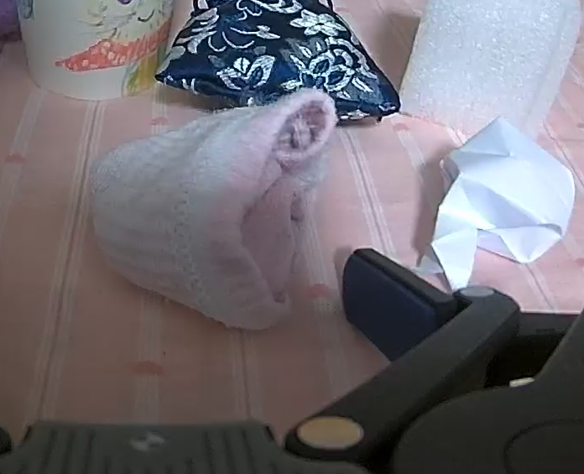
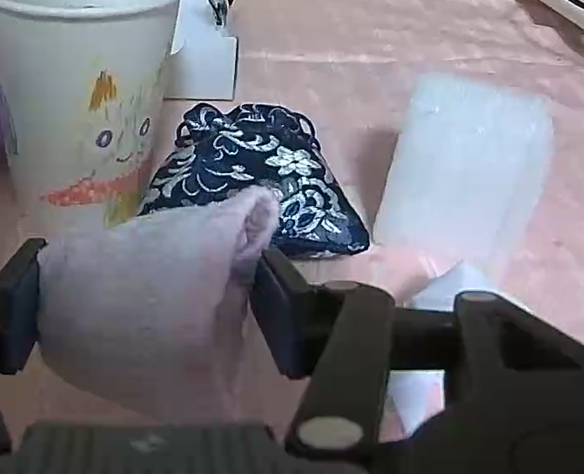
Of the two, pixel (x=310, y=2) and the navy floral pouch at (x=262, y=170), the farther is pixel (x=310, y=2).
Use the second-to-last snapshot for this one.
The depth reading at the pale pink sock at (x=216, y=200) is 13 cm.
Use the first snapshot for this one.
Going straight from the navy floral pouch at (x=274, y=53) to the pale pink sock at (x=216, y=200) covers 8 cm.
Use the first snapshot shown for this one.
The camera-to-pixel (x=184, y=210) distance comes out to 13 cm.
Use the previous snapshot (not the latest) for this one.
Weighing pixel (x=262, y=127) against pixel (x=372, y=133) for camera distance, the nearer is pixel (x=262, y=127).
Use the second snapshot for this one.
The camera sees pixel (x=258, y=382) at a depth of 16 cm.
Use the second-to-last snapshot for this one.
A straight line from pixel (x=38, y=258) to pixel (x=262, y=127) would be 7 cm long.
